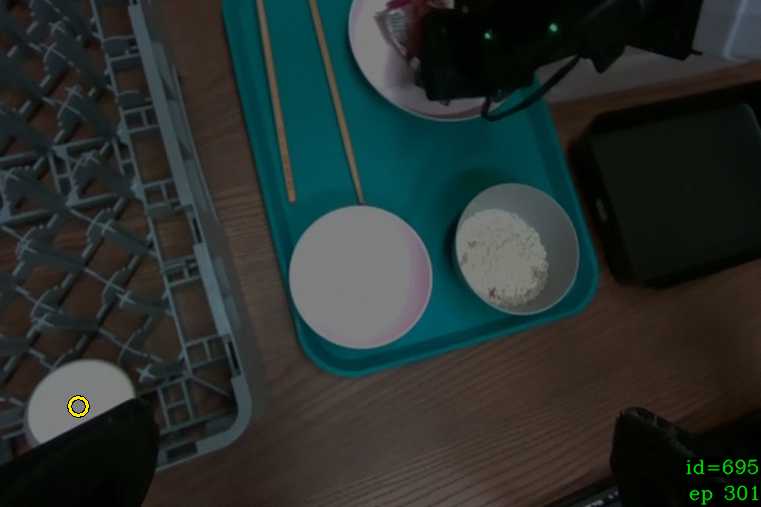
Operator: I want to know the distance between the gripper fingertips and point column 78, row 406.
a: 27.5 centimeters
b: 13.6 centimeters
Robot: a: 27.5 centimeters
